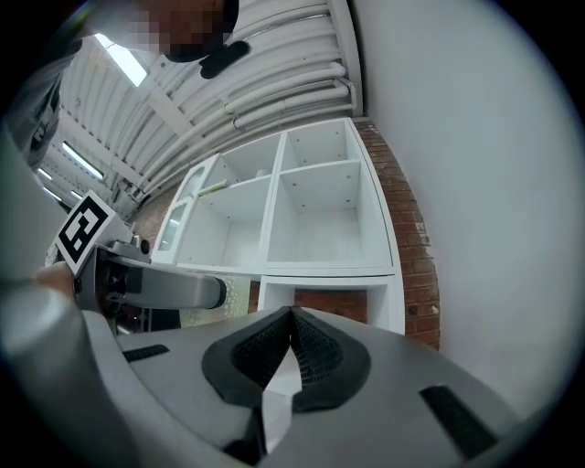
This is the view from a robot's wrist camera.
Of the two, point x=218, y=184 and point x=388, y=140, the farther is point x=388, y=140.
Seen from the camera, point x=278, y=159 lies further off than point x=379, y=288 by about 0.192 m.
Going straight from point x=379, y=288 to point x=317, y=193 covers 0.371 m.
